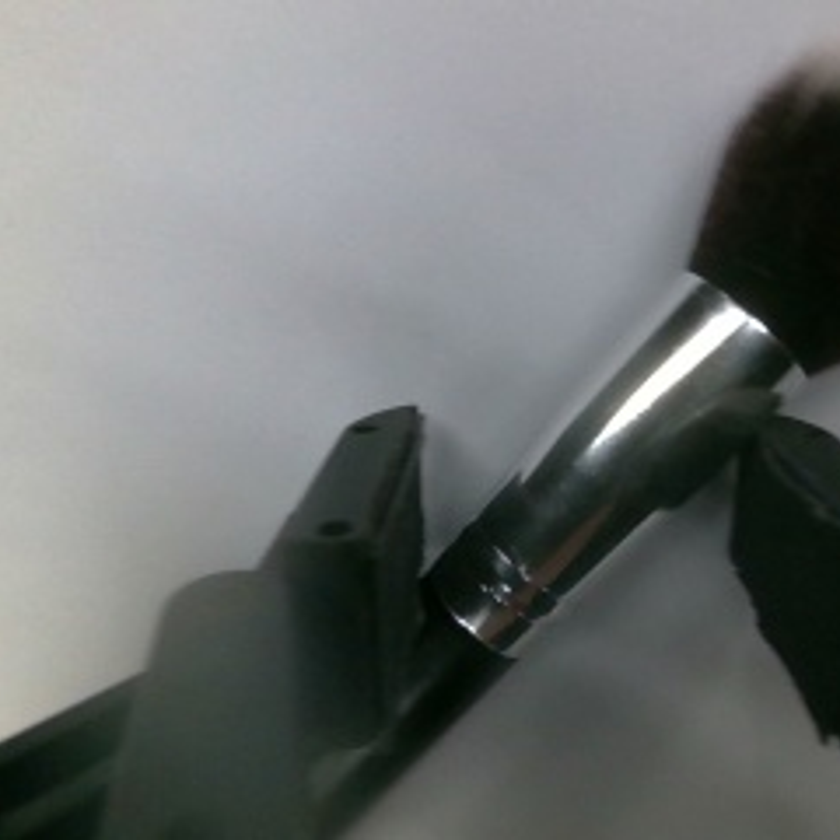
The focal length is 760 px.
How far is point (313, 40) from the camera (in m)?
0.105
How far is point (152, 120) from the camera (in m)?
0.107
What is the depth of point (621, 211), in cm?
10.4
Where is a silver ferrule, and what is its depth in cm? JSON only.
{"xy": [572, 502], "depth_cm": 9.2}
